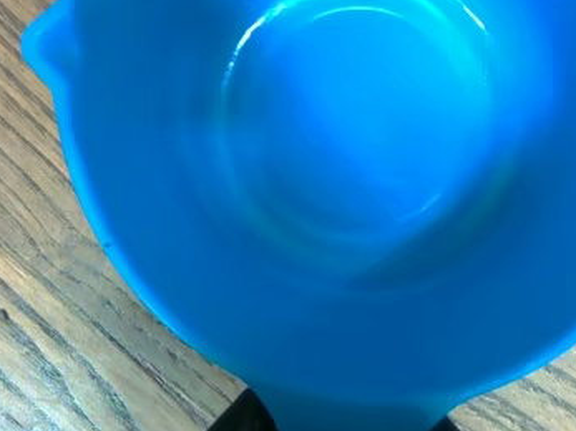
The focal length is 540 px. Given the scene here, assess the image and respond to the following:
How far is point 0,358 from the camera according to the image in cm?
12.6

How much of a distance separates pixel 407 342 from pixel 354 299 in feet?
0.070

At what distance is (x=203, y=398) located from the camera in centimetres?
12.4

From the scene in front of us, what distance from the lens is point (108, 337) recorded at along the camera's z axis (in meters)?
0.124

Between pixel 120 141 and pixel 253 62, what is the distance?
0.041m

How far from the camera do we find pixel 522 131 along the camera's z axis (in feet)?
0.342

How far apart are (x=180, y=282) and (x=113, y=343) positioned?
4.9 centimetres

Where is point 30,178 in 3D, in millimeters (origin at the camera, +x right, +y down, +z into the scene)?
(-55, -8, 123)

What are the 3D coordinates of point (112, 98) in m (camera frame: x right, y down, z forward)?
(-0.026, -0.018, 0.085)

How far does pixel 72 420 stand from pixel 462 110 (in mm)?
111

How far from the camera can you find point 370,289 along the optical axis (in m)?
0.110

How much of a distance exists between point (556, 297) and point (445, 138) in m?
0.046

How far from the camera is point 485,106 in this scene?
112mm

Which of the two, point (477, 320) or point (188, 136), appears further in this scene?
point (188, 136)

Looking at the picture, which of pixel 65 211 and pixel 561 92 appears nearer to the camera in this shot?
pixel 561 92

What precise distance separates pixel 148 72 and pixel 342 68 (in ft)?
0.137

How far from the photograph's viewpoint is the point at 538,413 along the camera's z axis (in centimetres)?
12.0

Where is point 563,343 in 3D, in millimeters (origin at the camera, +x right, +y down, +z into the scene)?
(39, 18, 72)

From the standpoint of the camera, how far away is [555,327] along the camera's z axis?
75mm

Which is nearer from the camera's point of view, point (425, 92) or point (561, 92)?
point (561, 92)

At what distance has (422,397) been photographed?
74 millimetres
